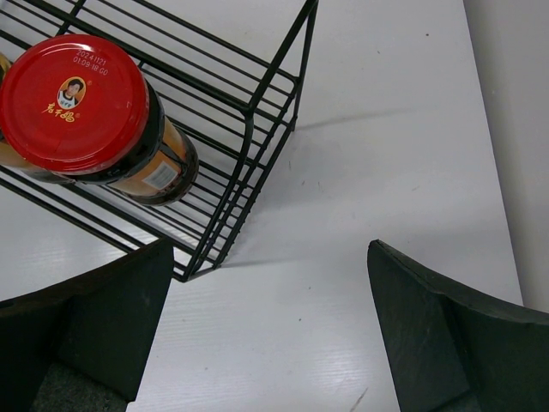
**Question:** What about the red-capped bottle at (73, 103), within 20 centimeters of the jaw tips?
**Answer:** Yes.

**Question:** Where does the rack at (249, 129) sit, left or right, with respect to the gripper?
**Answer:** Left.

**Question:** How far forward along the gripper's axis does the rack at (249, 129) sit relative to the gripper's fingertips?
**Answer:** 8.2 centimeters.

